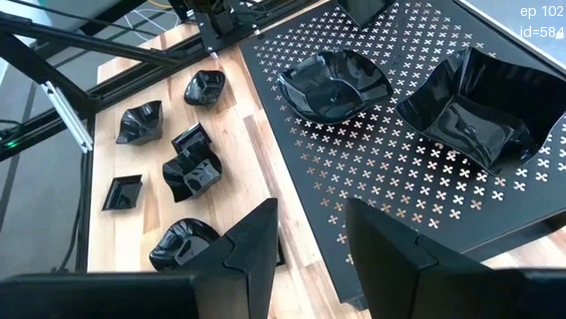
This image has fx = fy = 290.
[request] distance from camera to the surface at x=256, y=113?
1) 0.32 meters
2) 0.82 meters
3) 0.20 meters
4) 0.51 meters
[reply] 4)
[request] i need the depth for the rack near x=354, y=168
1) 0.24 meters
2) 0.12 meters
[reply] 1)
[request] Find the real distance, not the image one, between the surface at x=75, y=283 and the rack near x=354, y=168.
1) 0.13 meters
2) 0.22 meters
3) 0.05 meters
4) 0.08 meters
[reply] 2)
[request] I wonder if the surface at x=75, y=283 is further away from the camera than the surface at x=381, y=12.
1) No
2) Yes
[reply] 1)
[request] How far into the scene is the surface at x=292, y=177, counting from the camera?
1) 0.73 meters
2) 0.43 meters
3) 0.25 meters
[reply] 3)
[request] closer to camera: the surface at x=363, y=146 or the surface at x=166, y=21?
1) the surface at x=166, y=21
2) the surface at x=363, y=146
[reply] 2)
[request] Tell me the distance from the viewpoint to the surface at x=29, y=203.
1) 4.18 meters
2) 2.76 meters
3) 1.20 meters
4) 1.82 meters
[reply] 4)
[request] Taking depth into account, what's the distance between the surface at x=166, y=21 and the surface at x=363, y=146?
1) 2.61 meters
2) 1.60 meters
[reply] 1)
